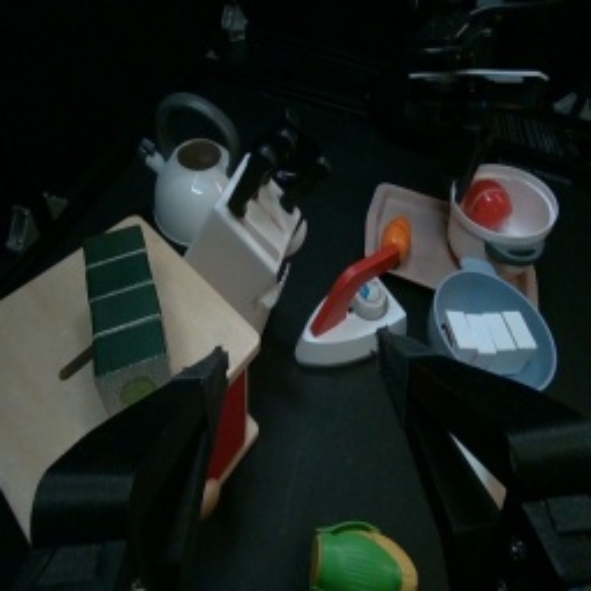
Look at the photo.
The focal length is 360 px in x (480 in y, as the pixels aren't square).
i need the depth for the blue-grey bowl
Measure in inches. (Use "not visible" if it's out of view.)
The estimated depth of the blue-grey bowl from the camera is 18.3 in.
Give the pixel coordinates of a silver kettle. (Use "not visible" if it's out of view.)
(x=190, y=158)
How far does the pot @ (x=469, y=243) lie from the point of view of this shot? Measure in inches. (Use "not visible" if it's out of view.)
The range from the camera to the pot @ (x=469, y=243) is 19.7 in.
